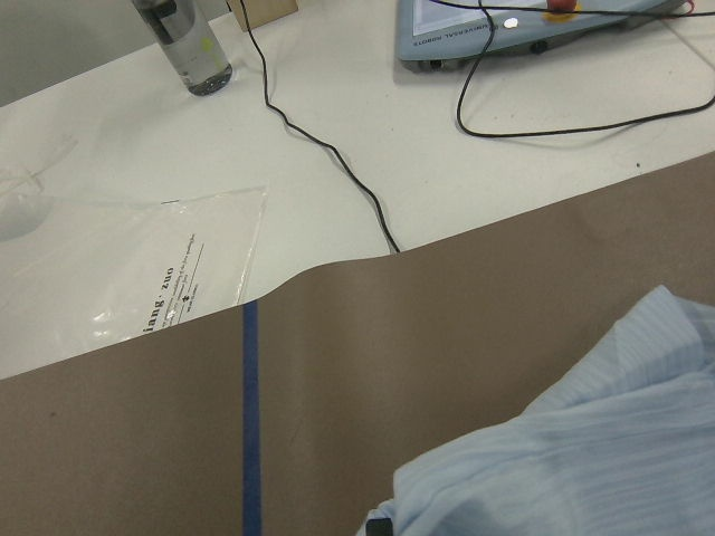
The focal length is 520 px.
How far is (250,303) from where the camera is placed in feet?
1.06

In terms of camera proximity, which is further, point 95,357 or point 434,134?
point 434,134

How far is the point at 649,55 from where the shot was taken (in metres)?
0.50

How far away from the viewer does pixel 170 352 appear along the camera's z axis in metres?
0.32

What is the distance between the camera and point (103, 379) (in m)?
0.33

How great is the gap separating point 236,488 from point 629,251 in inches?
9.18

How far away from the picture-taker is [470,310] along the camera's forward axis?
0.905 feet

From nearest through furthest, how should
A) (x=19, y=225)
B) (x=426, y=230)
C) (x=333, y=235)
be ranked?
(x=426, y=230) → (x=333, y=235) → (x=19, y=225)

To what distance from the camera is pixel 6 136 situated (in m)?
0.83

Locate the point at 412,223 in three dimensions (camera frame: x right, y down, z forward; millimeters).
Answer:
(49, -42, 465)

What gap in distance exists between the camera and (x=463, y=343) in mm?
267

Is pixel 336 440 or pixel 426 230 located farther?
pixel 426 230

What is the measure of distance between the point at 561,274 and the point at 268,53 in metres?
0.60

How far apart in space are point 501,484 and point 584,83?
0.44m

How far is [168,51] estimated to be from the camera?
0.68 m

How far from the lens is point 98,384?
32.4 cm

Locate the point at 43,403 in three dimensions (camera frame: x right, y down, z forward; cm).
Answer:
(-20.0, 8.4, 32.9)

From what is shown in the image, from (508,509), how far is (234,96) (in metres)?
0.63

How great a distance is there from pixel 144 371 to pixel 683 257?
0.31 meters

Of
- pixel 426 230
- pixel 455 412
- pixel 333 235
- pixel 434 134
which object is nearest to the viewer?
pixel 455 412

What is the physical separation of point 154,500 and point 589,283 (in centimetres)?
24.9

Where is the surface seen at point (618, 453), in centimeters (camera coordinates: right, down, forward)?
(10.3, 7.2, 20.4)
